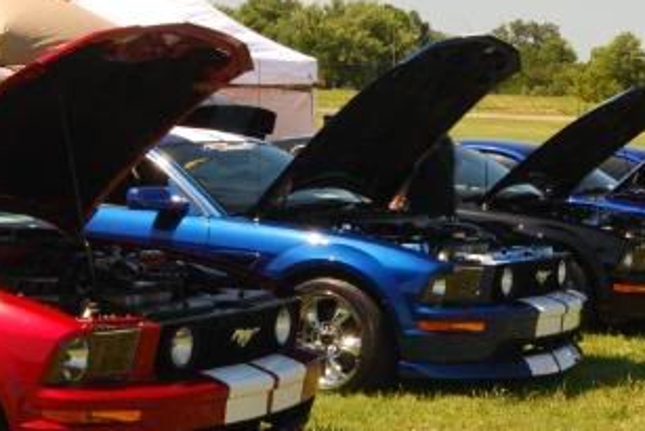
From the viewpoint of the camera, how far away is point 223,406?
5280 millimetres

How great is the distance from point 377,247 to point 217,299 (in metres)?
1.78

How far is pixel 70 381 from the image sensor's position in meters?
5.00

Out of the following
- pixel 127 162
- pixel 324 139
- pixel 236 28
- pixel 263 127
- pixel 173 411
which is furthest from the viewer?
pixel 236 28

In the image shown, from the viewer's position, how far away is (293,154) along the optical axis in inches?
338

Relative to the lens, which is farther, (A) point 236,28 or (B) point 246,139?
(A) point 236,28

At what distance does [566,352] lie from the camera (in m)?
7.71

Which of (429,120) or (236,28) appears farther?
(236,28)

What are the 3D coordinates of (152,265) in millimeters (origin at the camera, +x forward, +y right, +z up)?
(6190, -728, -217)

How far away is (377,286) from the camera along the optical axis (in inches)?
285

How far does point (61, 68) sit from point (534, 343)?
324 cm

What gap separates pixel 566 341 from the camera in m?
7.79

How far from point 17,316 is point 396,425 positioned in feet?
7.61

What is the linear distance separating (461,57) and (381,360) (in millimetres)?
1741

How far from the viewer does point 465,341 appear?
23.4 ft

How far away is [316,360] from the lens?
5.91 metres

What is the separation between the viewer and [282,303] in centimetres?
581

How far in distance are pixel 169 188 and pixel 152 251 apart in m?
1.52

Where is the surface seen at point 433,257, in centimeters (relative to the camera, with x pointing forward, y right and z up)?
(728, 57, -22)

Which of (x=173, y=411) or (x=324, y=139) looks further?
(x=324, y=139)

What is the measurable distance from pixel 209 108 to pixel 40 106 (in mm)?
7748

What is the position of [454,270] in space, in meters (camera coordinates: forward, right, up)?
(7.17, 0.67, -0.28)

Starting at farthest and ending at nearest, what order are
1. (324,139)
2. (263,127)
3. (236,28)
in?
(236,28) > (263,127) > (324,139)
